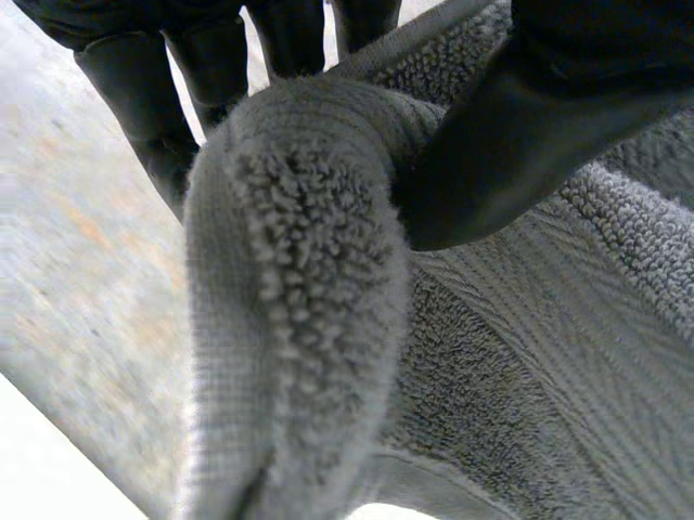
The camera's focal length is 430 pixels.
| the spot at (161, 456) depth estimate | 62 cm |
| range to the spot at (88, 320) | 62 cm |
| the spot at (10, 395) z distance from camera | 60 cm |
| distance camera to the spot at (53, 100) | 65 cm |
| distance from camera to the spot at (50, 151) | 64 cm |
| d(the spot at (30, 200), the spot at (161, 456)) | 43 cm |
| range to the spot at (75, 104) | 66 cm |
